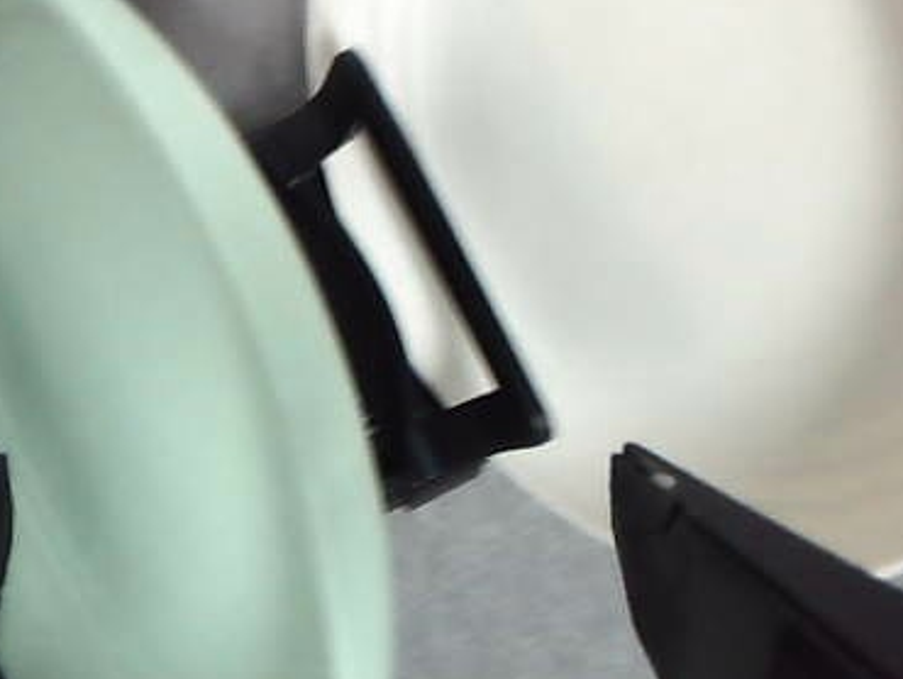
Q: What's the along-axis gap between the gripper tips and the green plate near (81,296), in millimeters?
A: 99 mm.
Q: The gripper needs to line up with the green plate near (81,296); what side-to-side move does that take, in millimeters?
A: 48 mm to the left.
